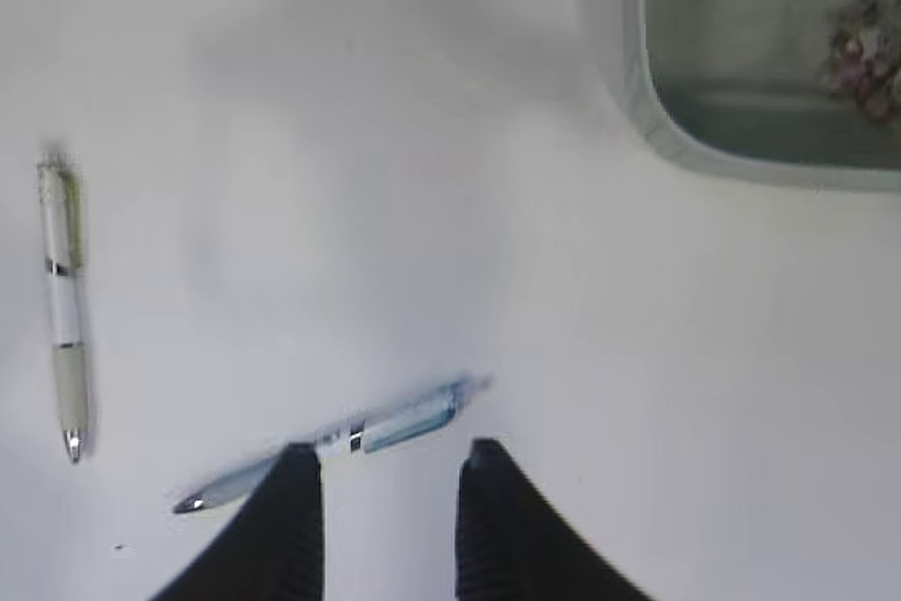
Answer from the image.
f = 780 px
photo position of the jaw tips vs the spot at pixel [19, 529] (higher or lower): higher
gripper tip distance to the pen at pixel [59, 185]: 29 centimetres
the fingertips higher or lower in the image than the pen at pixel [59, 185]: lower
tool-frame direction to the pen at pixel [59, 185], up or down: down
